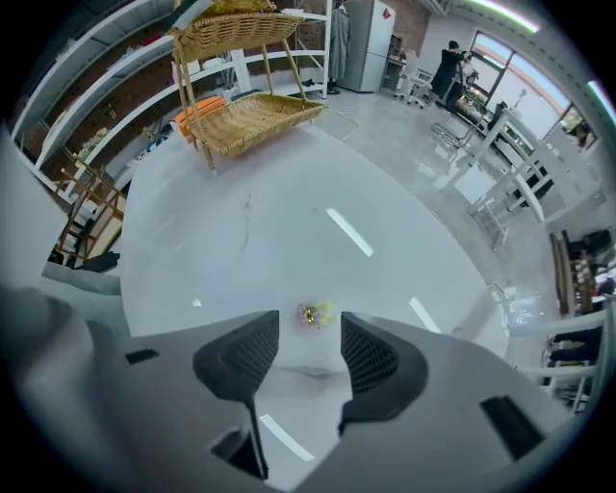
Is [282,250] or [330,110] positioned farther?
[330,110]

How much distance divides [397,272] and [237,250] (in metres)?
0.20

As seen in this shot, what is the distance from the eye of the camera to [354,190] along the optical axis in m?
0.20

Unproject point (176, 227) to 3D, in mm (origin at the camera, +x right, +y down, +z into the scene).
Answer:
(-212, -25, 184)

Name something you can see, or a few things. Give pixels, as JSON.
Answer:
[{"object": "yellow trinket", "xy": [315, 313]}]

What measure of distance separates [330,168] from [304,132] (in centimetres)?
13.4

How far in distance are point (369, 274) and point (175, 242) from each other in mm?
273

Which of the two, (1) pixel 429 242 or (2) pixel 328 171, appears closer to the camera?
(1) pixel 429 242

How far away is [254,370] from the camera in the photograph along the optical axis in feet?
0.23

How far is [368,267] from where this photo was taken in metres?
0.16

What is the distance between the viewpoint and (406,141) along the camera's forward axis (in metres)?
1.00

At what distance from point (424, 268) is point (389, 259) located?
52 millimetres

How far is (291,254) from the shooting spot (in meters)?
0.17

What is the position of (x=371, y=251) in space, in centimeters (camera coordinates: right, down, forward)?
(7.4, 1.0, 16.5)

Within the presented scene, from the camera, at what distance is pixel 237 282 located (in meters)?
0.15

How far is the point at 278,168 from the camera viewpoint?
22.2cm

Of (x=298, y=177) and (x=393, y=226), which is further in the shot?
(x=298, y=177)

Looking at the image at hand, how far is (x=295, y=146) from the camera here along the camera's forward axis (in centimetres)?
24.5
